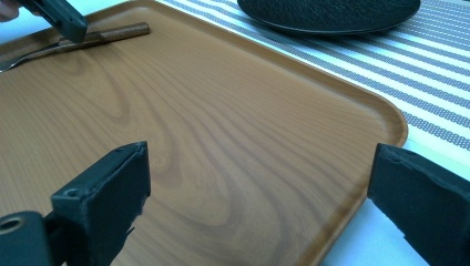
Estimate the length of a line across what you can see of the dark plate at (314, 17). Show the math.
True span ≈ 16.0 cm
Edge pixels: (252, 17), (410, 17)
Span in pixels = 410 − 252 = 158 px
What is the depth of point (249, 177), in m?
0.151
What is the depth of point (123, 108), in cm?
20.4
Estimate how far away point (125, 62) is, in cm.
25.2
